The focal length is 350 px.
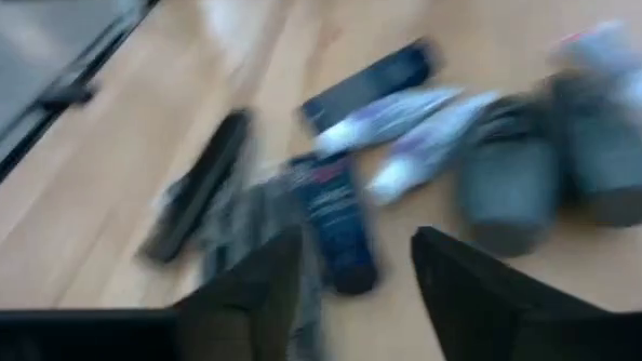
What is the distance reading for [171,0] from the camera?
423 millimetres

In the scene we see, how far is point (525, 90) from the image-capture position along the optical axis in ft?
0.78

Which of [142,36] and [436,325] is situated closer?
[436,325]

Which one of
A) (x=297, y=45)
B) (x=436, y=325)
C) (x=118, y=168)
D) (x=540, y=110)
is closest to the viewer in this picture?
(x=436, y=325)

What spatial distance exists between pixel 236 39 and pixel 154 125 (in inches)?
4.86

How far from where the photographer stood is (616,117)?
16.3 cm

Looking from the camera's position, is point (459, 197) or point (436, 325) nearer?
point (436, 325)

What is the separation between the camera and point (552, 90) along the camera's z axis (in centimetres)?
19.4

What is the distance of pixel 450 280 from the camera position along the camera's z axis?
8.1cm

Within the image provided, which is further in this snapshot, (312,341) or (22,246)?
(22,246)

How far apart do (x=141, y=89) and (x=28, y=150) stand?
100mm

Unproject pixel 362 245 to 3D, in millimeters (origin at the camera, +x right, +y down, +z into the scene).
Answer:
(19, 30, 160)

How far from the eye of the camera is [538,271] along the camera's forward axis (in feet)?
0.54

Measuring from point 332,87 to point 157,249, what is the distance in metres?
0.16

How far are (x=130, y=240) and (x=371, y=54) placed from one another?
225 millimetres

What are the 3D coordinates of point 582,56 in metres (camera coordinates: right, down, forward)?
(0.183, -0.087, 0.243)

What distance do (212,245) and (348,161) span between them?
0.09 metres

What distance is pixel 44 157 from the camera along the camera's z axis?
0.903 ft

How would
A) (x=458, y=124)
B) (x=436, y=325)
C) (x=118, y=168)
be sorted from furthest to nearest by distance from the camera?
(x=118, y=168) > (x=458, y=124) > (x=436, y=325)

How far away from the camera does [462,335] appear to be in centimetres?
7.6

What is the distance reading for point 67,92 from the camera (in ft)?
1.04

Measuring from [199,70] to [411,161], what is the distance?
8.59 inches

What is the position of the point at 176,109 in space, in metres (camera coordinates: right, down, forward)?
(-0.118, -0.058, 0.286)
